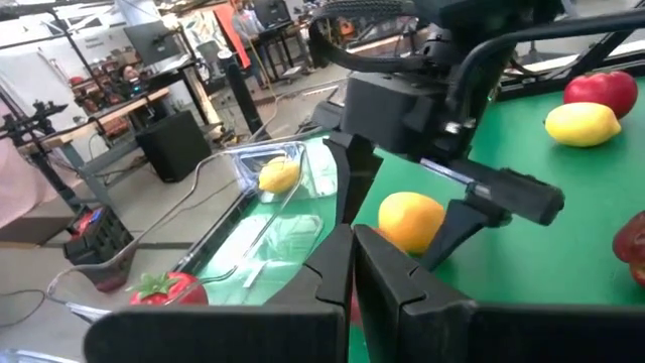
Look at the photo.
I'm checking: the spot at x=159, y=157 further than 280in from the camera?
no
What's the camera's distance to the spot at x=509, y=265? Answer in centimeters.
28.0cm
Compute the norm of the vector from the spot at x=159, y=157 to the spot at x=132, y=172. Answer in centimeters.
107.3cm
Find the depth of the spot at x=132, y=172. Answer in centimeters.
405.7cm
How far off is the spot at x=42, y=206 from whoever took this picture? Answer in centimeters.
394.4cm
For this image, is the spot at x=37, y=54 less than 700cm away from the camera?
yes
